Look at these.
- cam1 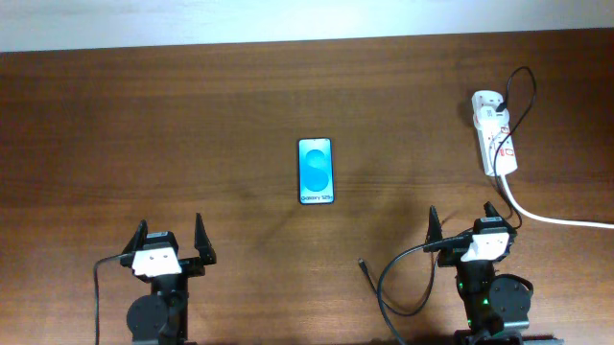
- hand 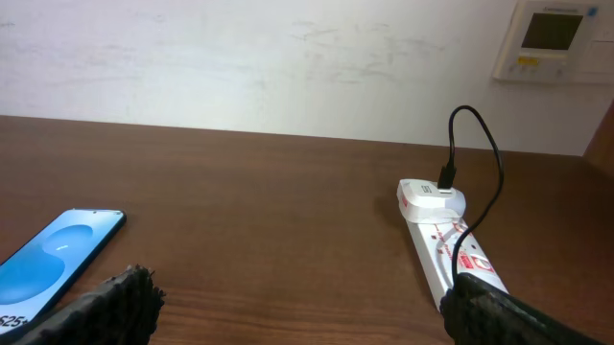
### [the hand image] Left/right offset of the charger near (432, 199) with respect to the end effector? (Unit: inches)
5.6 in to the right

